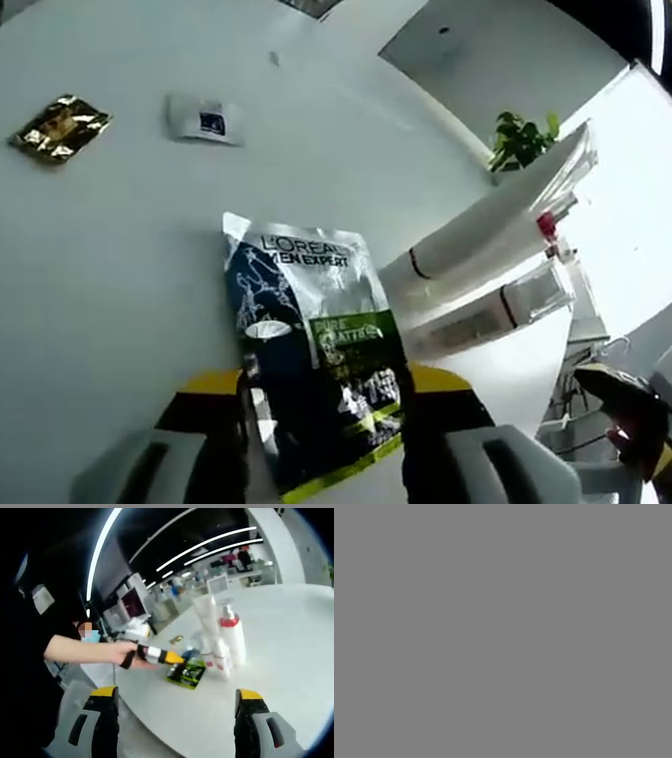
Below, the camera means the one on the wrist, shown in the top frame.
Q1. Depth-wise, the spot at pixel 502,290 or the spot at pixel 356,169: which comes first?
A1. The spot at pixel 502,290

Q2. Work out how far the spot at pixel 254,439 is from the camera's viewpoint. Answer in millimeters. Roughly is fine.
A2. Approx. 106 mm

Q3. does the spot at pixel 394,198 sit further than 100 mm away from the lens
Answer yes or no.
A3. Yes

Q4. Depth check: which is nearer the camera, the spot at pixel 406,12 or the spot at pixel 127,172?
A4. The spot at pixel 127,172

Q5. Estimate the distance that separates the spot at pixel 487,64 and the spot at pixel 394,198. Answer in millimeters. Roughly is fine.
A5. Approx. 2909 mm

Q6. Camera-to-spot at pixel 487,64 range, in millimeters? Roughly is fine.
A6. Approx. 2035 mm

